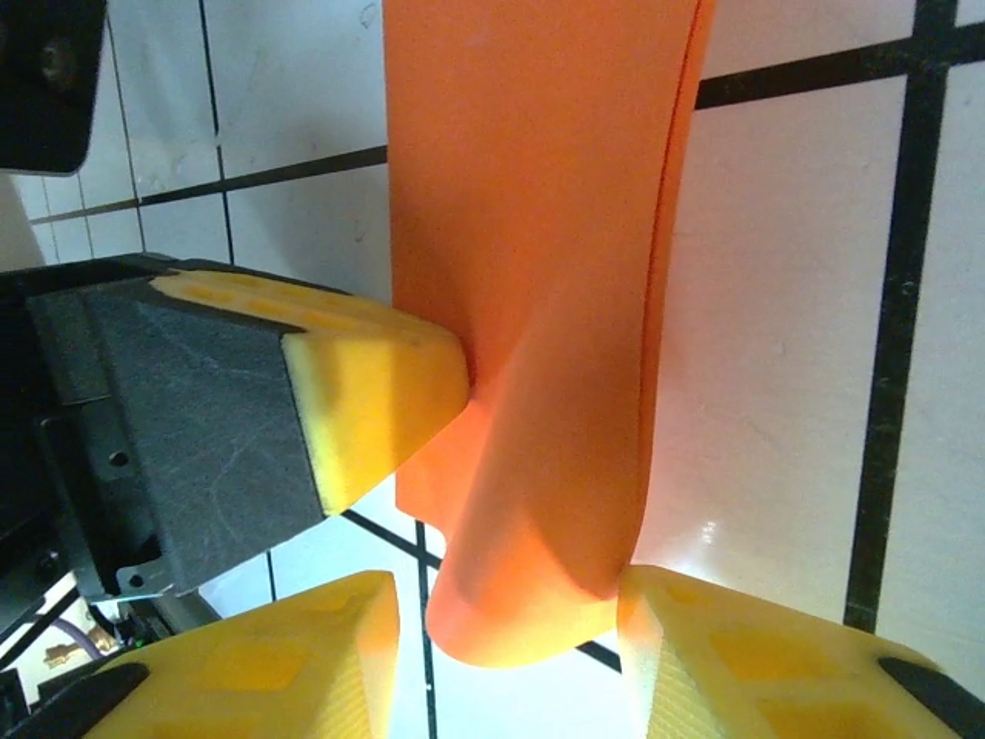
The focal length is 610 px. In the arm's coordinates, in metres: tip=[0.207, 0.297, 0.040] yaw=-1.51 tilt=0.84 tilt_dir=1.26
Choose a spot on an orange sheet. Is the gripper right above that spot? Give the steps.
Orange sheet: pixel (542, 114)
Spot straight below the gripper: (593, 552)
Gap right in the image ≈ -0.015 m
Gap up in the image ≈ 0.077 m
Image right, in the arm's axes = (cos(yaw), sin(yaw)) = (cos(-1.51), sin(-1.51)) = (0.061, -0.998)
Image up, in the arm's axes = (-sin(yaw), cos(yaw)) = (0.998, 0.061)
Move = gap right · image right + gap up · image up = -0.015 · (0.061, -0.998) + 0.077 · (0.998, 0.061) = (0.076, 0.020) m
Target = tip + move = (0.207, 0.297) + (0.076, 0.020) = (0.283, 0.317) m
Length of the move = √(0.076² + 0.020²) = 0.079 m
Lined up (within 0.02 m)? 0.079 ≥ 0.02, so no
